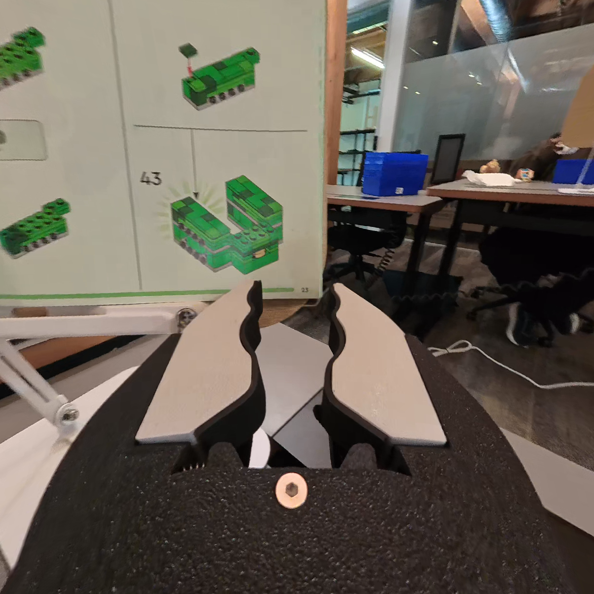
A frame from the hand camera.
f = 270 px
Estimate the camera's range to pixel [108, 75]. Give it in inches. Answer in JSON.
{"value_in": 4.9}

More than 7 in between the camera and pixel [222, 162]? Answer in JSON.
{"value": false}

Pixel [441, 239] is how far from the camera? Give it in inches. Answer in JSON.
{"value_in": 134.1}

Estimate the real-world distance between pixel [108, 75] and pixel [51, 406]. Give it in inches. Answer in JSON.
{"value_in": 10.5}

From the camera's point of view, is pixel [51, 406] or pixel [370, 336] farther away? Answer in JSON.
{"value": "pixel [51, 406]"}

